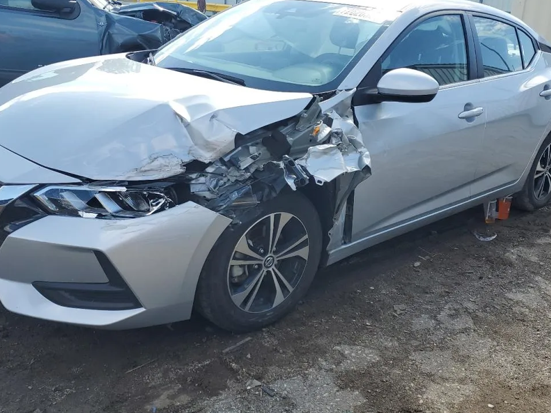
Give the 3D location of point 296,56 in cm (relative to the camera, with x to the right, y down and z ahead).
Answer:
(12, -86, 351)

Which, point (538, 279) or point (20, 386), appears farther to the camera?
point (538, 279)

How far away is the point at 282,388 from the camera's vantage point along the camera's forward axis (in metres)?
2.74

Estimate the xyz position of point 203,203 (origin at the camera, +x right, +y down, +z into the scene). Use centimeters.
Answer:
(-31, -2, 263)

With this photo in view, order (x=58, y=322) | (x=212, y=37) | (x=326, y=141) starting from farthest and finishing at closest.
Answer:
(x=212, y=37) → (x=326, y=141) → (x=58, y=322)

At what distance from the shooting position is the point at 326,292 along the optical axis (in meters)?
3.62

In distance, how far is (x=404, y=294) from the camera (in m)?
3.71

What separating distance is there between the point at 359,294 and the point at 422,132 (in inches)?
40.1

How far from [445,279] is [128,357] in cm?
209

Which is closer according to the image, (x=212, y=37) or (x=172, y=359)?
(x=172, y=359)

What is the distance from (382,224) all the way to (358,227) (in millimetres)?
236

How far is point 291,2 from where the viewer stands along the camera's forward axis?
13.1 ft

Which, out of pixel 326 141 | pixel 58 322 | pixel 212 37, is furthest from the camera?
pixel 212 37

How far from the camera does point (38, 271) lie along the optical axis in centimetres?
251

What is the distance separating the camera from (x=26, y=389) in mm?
2614

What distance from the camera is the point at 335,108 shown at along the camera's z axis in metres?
3.12

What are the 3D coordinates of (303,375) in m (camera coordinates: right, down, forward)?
(0.13, 0.77, 2.84)

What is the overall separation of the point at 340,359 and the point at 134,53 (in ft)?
7.92

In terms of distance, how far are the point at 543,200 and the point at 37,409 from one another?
4.31 metres

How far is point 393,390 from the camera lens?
2.81m

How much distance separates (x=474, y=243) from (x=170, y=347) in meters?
2.57

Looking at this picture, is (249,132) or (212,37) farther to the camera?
(212,37)

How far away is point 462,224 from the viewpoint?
16.2 ft
